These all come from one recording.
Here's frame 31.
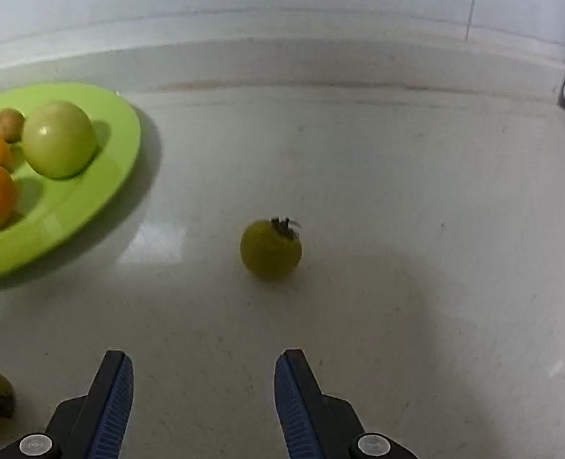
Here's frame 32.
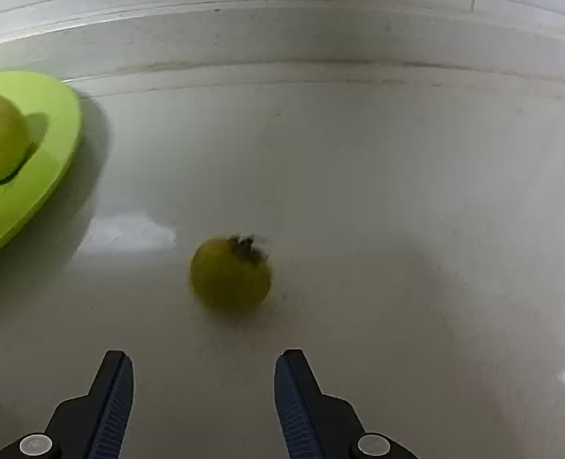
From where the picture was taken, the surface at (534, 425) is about 13.4 centimetres away.
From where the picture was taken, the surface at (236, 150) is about 22.8 centimetres away.
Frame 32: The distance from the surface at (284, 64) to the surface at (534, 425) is 26.6 centimetres.
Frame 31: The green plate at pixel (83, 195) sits 22.9 centimetres from the camera.
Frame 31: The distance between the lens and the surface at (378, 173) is 27.8 centimetres.
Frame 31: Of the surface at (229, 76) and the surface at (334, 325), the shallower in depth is the surface at (334, 325).
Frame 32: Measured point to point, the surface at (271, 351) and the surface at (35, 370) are 8.8 centimetres apart.
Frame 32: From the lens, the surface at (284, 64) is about 29.8 centimetres away.
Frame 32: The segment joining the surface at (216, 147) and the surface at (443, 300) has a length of 13.7 centimetres.
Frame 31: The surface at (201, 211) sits 24.5 centimetres from the camera.
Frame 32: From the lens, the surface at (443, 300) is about 17.1 centimetres away.
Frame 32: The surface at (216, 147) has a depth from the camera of 23.0 centimetres.
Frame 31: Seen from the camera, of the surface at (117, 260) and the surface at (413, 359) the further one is the surface at (117, 260).
